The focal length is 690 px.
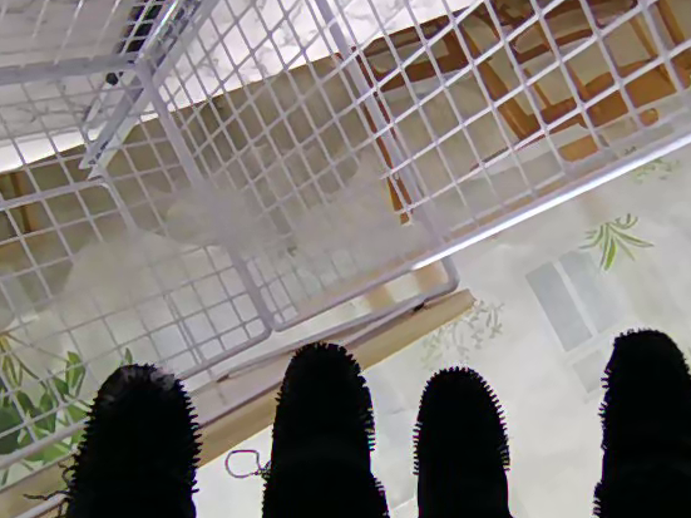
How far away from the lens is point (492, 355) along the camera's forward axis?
0.70m

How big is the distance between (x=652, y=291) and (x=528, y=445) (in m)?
0.22

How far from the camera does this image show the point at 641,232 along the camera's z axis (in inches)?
28.93

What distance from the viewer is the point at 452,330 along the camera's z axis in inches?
27.63

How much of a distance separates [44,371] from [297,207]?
0.903 feet

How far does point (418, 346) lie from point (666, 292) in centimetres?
28.9

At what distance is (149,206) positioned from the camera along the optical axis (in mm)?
721

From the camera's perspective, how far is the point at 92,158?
1.507 ft

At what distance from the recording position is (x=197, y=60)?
1.430 feet

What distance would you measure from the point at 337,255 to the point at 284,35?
30.4 cm

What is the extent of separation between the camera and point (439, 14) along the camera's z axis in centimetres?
51.8

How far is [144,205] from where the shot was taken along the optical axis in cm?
72.4

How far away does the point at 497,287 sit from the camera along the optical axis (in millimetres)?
714

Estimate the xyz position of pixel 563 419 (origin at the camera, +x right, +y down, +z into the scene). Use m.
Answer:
(0.227, 0.168, 0.681)

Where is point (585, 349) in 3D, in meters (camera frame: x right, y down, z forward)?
(0.256, 0.097, 0.699)

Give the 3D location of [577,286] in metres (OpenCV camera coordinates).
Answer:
(0.253, 0.030, 0.715)

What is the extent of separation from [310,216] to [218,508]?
11.55 inches

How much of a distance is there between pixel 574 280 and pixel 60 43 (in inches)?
21.29
